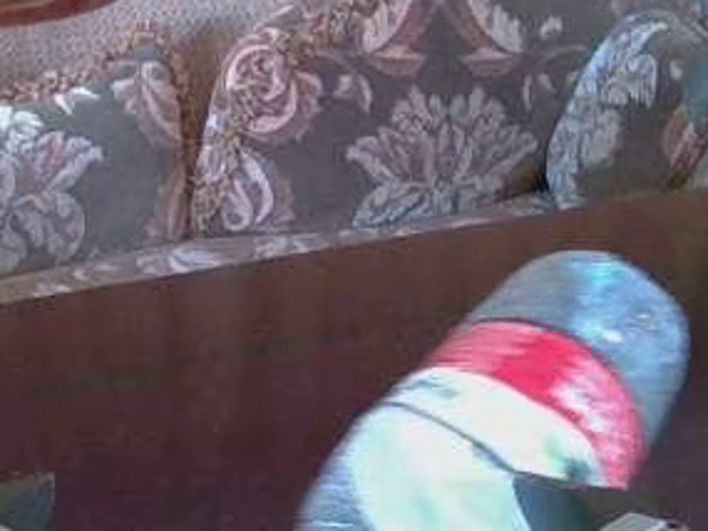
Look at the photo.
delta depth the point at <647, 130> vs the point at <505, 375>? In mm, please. 1018 millimeters
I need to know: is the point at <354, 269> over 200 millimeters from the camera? yes
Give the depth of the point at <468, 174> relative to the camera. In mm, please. 1480 millimeters
